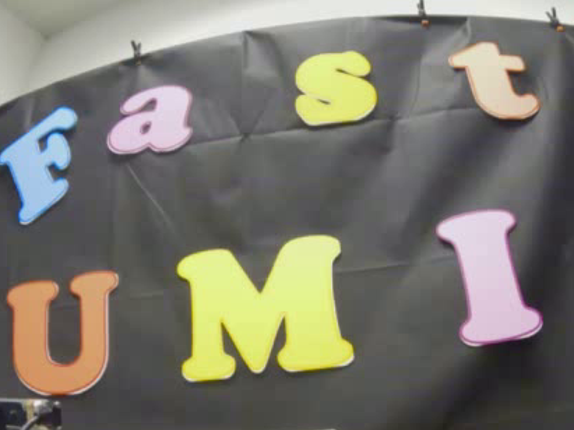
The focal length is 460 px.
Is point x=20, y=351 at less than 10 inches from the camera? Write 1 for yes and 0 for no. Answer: 0
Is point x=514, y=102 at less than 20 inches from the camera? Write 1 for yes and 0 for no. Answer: 0
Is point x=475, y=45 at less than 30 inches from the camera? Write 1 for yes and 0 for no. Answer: 0
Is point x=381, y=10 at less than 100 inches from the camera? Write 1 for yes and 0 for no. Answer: 1
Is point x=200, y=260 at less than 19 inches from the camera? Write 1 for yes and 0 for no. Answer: 0
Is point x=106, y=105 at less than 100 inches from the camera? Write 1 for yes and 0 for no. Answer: 1
